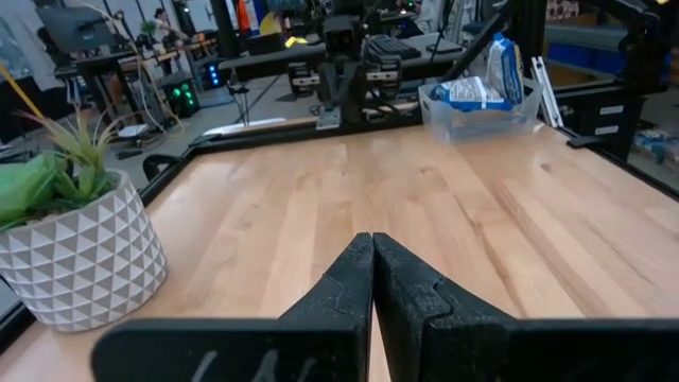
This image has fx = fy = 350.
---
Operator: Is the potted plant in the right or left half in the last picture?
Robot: left
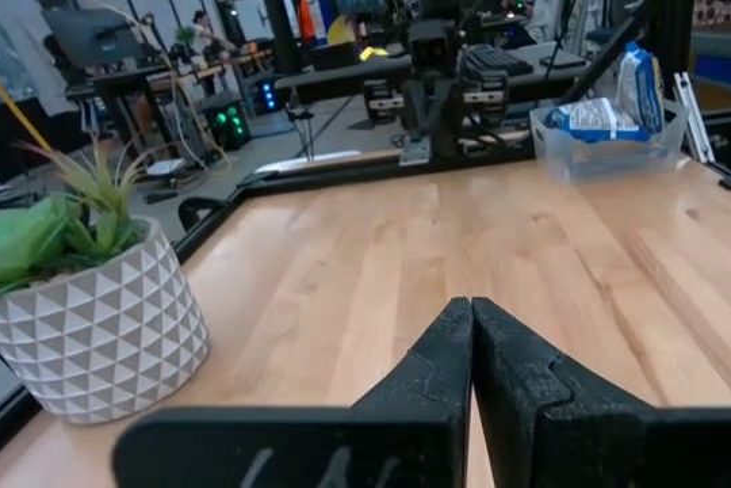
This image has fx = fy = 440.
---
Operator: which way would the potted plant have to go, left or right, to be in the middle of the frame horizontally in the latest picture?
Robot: right
